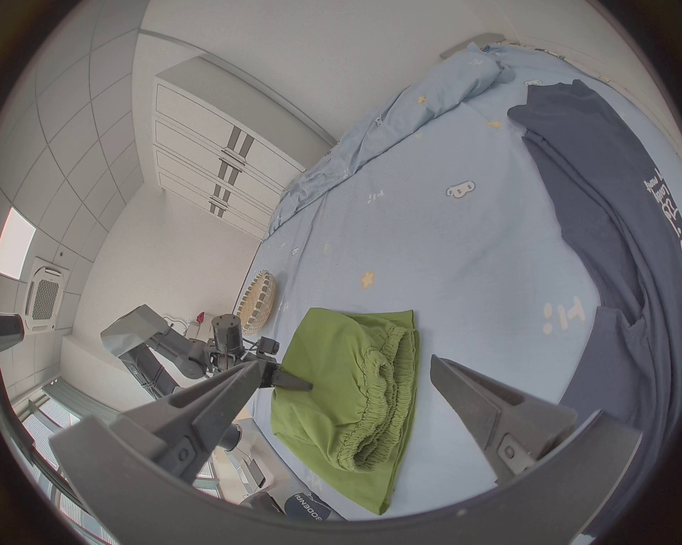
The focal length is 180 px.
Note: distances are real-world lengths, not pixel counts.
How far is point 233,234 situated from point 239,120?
1.961 meters

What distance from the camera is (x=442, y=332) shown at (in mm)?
210

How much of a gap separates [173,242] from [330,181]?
2982 mm

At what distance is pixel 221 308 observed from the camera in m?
2.908

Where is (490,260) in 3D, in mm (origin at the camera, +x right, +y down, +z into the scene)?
(193, -17, 196)

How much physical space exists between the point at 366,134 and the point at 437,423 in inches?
31.37

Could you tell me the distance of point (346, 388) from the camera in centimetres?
24.1

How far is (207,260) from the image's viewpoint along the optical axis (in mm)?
2577

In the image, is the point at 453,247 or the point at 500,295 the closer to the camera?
the point at 500,295

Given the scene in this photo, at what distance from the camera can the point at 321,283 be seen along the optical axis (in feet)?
1.550

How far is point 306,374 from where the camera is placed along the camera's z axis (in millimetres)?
295

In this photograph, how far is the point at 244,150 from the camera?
1.197 meters

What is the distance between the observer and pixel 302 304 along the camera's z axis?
1.636ft

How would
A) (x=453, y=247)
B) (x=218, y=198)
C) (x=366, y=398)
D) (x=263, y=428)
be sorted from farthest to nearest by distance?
(x=218, y=198), (x=263, y=428), (x=453, y=247), (x=366, y=398)

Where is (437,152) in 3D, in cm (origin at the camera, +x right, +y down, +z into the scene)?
(22.6, -28.0, 34.8)

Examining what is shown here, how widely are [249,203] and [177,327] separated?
2693 mm

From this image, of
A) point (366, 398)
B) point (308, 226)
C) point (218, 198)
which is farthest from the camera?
point (218, 198)

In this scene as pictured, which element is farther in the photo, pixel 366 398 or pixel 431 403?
pixel 366 398

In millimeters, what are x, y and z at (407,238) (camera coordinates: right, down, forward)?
(122, -64, 322)

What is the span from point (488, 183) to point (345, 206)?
41.4 centimetres

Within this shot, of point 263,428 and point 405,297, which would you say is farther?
point 263,428

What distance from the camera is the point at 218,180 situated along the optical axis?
1528mm

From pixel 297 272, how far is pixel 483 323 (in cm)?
54.2
